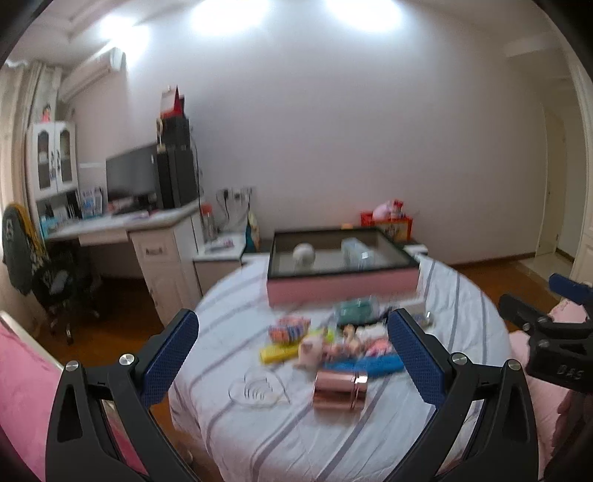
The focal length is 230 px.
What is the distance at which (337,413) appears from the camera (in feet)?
0.599

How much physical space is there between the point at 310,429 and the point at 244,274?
357mm

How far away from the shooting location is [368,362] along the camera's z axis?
9.17 inches

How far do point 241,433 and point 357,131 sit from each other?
1.637 meters

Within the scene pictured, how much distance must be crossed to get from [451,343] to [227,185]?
153.5cm

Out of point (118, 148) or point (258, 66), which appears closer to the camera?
point (258, 66)

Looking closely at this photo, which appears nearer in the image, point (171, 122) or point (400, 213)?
point (171, 122)

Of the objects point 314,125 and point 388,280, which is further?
point 314,125

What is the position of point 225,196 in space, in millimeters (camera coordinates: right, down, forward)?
(-454, -329, 1519)

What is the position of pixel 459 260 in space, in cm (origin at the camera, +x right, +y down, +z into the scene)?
(159.0, 15.1, 173.3)

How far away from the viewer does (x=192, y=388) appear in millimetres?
215

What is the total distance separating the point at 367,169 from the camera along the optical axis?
1.480 m

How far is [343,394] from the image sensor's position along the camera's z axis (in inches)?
7.00

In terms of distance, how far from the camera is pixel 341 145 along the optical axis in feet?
4.671

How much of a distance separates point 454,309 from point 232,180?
1.477 metres

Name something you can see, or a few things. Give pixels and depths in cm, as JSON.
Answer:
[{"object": "canister", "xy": [339, 385], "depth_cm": 18.2}, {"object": "tray", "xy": [341, 289], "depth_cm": 37.8}, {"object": "ball", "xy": [304, 254], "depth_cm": 42.7}]

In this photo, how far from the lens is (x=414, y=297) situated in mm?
361

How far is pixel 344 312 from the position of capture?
31.7 centimetres
